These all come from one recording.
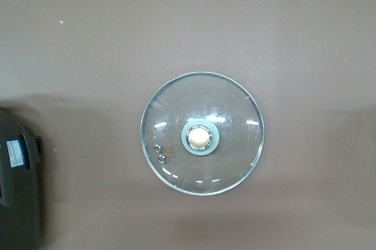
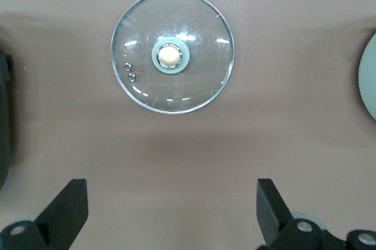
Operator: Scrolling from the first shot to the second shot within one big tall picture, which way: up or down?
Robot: down
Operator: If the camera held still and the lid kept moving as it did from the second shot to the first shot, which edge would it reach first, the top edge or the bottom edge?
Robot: the bottom edge
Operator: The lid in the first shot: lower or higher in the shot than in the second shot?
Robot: lower
